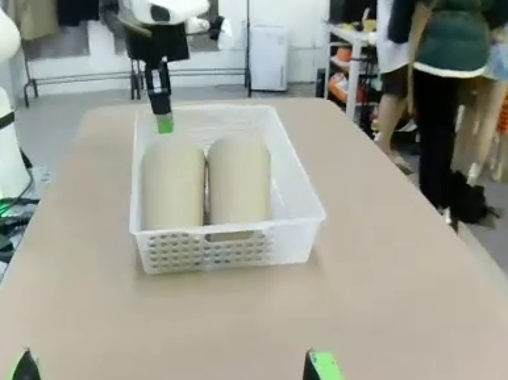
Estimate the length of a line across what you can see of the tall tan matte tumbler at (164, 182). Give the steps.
Actual span: about 7.4 cm
Opposite edges: (142, 182), (204, 182)
Span in the image = 204 - 142 = 62 px
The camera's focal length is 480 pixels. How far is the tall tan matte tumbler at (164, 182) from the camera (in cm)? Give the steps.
Distance from the camera = focal length * actual span / span in the image = 480 * 7.4 / 62 = 57.3 cm
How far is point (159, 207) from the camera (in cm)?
53.5
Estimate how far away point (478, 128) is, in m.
1.997
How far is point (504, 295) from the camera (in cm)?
46.9
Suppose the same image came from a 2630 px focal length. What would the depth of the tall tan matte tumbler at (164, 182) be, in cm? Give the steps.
Distance from the camera = focal length * actual span / span in the image = 2630 * 7.4 / 62 = 313.9 cm
